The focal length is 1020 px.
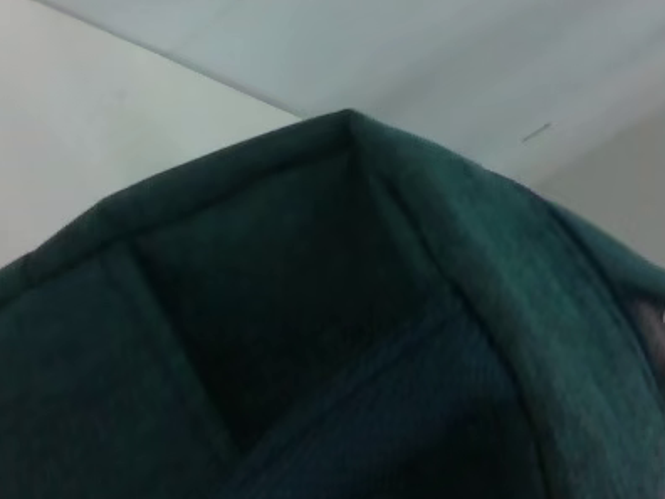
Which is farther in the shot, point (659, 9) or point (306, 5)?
point (659, 9)

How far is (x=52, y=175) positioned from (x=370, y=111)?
515 mm

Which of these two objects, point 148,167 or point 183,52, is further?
point 183,52

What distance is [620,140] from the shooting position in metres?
1.62

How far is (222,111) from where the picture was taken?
2.234ft

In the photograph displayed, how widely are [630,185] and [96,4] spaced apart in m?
1.22

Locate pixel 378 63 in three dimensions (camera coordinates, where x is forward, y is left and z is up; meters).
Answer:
(0.823, -0.038, 0.152)

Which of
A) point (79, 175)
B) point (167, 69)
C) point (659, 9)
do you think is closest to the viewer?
point (79, 175)

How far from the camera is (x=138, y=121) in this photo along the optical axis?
1.811 ft

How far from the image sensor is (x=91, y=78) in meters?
0.53

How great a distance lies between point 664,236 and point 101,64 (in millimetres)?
1236

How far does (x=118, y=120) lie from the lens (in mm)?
531

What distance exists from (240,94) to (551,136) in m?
0.74

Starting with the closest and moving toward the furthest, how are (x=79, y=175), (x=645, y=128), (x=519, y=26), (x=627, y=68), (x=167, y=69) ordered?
(x=79, y=175)
(x=167, y=69)
(x=519, y=26)
(x=627, y=68)
(x=645, y=128)

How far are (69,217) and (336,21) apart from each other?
33.7 cm

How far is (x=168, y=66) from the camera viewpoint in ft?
2.09

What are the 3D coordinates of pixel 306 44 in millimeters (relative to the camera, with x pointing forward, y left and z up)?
(723, 18, 147)

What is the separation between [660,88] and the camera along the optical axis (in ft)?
4.81

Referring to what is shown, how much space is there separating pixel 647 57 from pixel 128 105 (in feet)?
2.84

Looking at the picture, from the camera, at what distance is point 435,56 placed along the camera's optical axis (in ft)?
2.86

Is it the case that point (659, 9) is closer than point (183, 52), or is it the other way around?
point (183, 52)

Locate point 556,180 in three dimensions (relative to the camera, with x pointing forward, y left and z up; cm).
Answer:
(164.3, -35.8, 11.1)

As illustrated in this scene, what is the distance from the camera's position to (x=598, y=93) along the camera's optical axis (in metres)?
1.29
